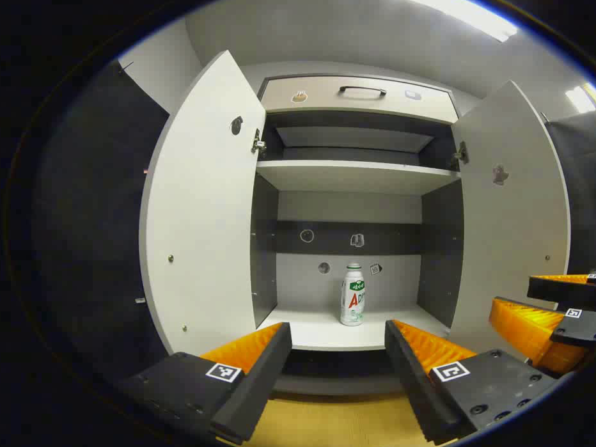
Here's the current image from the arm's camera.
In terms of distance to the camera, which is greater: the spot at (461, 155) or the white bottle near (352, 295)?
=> The white bottle near (352, 295)
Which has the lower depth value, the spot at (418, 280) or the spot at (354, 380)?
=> The spot at (354, 380)
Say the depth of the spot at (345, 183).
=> Approximately 56.8 centimeters
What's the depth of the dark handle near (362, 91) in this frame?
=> Approximately 41.0 centimeters
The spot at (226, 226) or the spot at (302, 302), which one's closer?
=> The spot at (226, 226)
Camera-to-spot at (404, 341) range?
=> Approximately 10.0 centimeters
